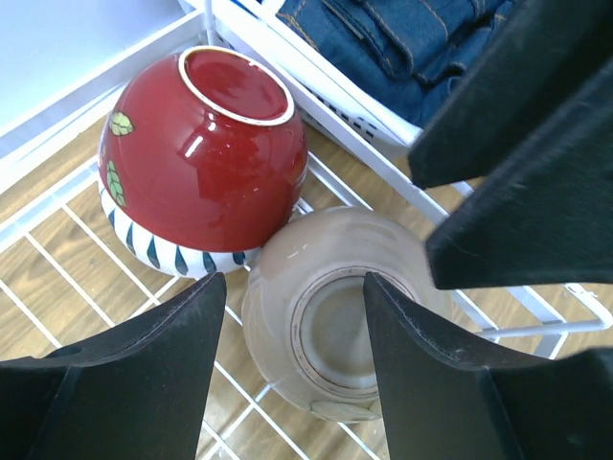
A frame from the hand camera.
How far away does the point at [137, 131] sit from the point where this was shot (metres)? About 0.166 m from the camera.
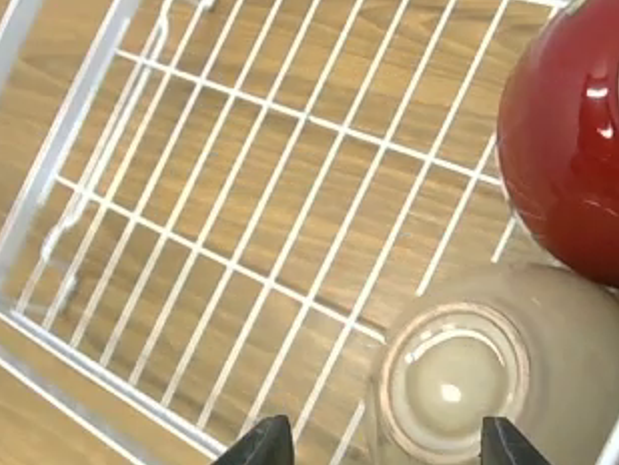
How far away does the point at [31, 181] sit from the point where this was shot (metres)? About 0.498 m from the camera.
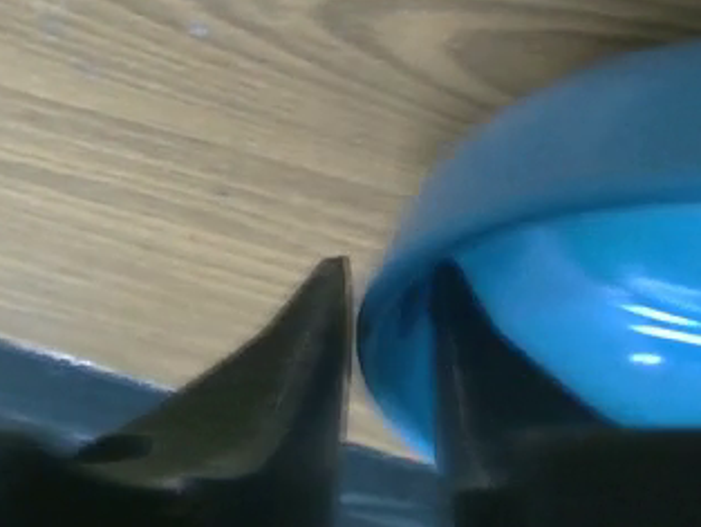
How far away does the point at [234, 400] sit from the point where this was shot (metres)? About 0.092 m from the camera.
